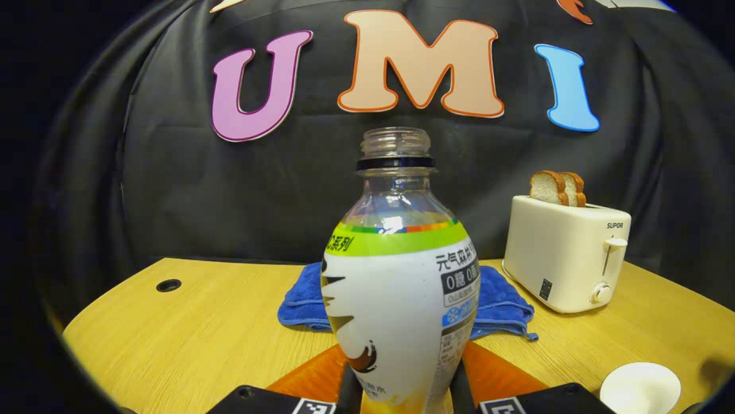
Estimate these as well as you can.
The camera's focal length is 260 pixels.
Q1. Please identify which of the spot at pixel 448,268 and the spot at pixel 249,112 is nearest the camera.
A1. the spot at pixel 448,268

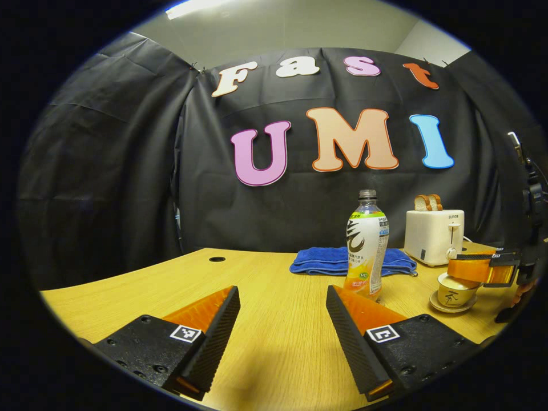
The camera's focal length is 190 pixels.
Q2. Please identify which of the spot at pixel 355,186 and the wooden table @ 148,285 is nearest the camera.
A2. the wooden table @ 148,285

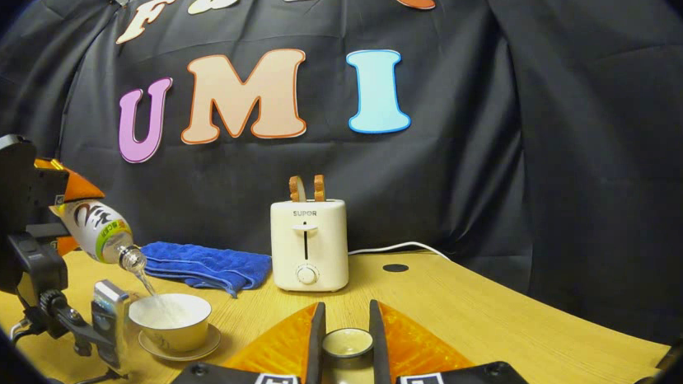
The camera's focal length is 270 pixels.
Q3. Please identify which of the wooden table @ 507,332 and the spot at pixel 207,217 is nearest the camera.
A3. the wooden table @ 507,332

